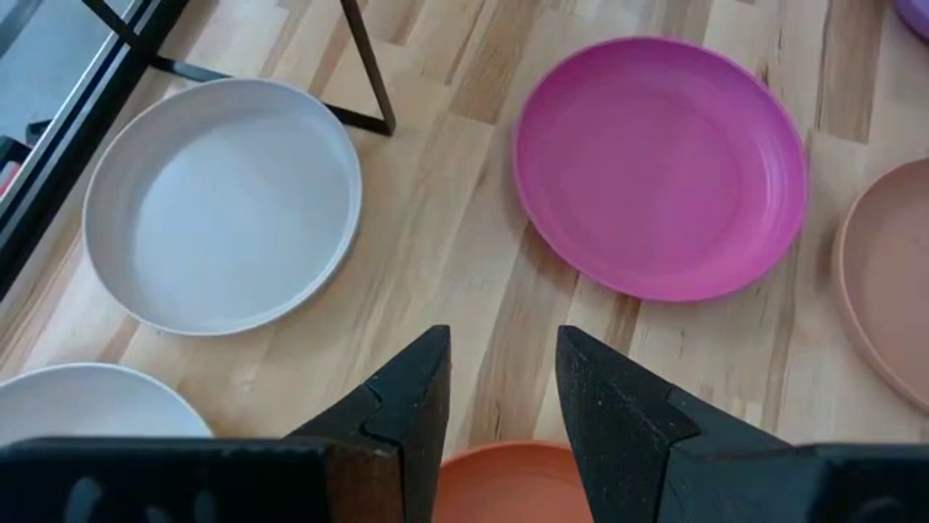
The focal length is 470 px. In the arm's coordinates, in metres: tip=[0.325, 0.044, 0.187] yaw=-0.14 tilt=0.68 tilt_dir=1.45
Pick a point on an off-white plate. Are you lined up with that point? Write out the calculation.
Off-white plate: at (219, 205)
Where the gripper would land if it went straight down: (491, 398)
Offset right in the image ≈ -0.191 m
Offset up in the image ≈ 0.133 m
Image right, in the arm's axes = (cos(yaw), sin(yaw)) = (cos(-0.14), sin(-0.14)) = (0.990, -0.140)
Image up, in the arm's axes = (-sin(yaw), cos(yaw)) = (0.140, 0.990)
Move = offset right × image right + offset up × image up = -0.191 × (0.990, -0.140) + 0.133 × (0.140, 0.990) = (-0.170, 0.158) m
New position = tip + move = (0.325, 0.044) + (-0.170, 0.158) = (0.155, 0.202) m
Length of the move = √((-0.170)² + 0.158²) = 0.232 m
Lined up (within 0.02 m)? 0.232 ≥ 0.02, so no
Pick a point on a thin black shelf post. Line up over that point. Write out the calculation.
Thin black shelf post: at (372, 73)
Where the gripper would land if it went straight down: (491, 398)
Offset right in the image ≈ -0.069 m
Offset up in the image ≈ 0.182 m
Image right, in the arm's axes = (cos(yaw), sin(yaw)) = (cos(-0.14), sin(-0.14)) = (0.990, -0.140)
Image up, in the arm's axes = (-sin(yaw), cos(yaw)) = (0.140, 0.990)
Move = offset right × image right + offset up × image up = -0.069 × (0.990, -0.140) + 0.182 × (0.140, 0.990) = (-0.043, 0.190) m
New position = tip + move = (0.325, 0.044) + (-0.043, 0.190) = (0.282, 0.234) m
Length of the move = √((-0.043)² + 0.190²) = 0.195 m
Lined up already (within 0.02 m)? 0.195 ≥ 0.02, so no
